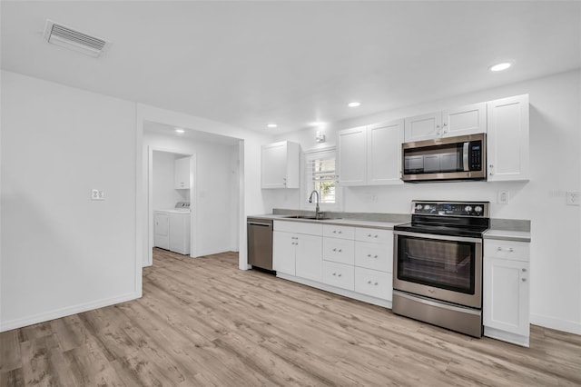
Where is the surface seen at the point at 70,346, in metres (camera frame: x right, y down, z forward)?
(-1.82, 1.27, 2.33)

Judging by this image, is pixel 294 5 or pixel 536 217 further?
pixel 536 217

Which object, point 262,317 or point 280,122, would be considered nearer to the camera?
point 262,317

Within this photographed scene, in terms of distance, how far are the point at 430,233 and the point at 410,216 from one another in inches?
30.4

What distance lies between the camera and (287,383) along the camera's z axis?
1.86 meters

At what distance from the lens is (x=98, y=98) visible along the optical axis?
3.18 m

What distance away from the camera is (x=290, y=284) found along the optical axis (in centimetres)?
398

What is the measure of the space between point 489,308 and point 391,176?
1621mm

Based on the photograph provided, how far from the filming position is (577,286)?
2545mm

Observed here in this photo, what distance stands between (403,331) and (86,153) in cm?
374

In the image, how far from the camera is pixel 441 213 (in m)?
3.20

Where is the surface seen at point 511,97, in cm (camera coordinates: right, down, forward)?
(205, -89, 261)

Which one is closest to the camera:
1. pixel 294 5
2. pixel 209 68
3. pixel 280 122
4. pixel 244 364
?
pixel 294 5

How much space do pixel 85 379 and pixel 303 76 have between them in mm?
2956

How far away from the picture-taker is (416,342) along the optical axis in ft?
7.82

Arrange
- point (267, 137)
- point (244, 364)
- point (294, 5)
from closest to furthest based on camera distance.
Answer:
point (294, 5), point (244, 364), point (267, 137)

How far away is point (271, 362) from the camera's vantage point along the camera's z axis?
6.88ft

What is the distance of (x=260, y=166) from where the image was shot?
5.03 m

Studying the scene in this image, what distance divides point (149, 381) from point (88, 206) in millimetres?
2086

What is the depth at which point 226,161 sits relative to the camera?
626 centimetres

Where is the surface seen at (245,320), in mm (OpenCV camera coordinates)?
(-450, 1267, 2809)

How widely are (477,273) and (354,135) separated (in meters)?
2.10

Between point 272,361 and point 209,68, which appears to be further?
point 209,68
